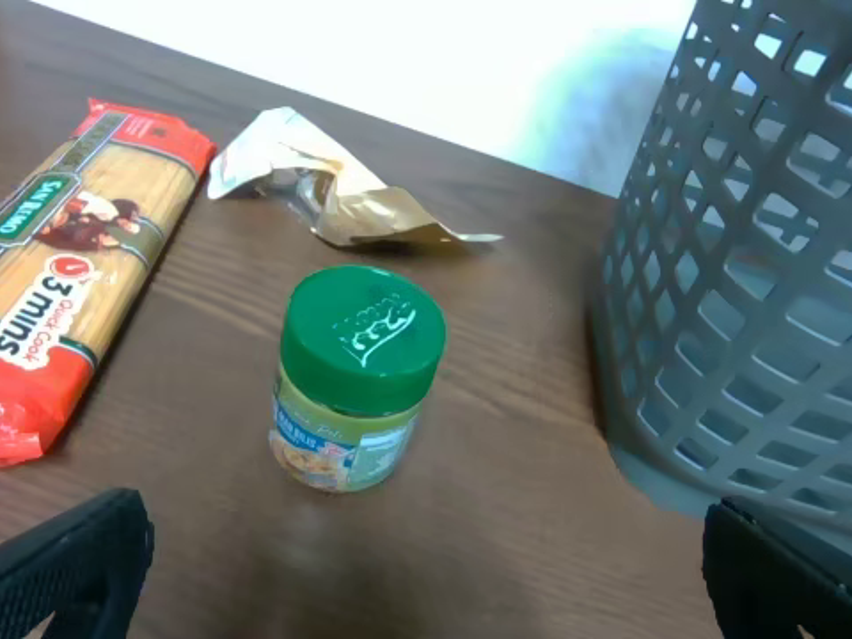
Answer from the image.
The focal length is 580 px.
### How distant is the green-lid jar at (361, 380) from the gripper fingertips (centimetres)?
11.9

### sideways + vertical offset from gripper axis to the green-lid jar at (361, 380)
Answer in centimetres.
left 2.3; down 4.0

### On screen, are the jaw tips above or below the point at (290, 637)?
above

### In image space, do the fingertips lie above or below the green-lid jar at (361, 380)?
below

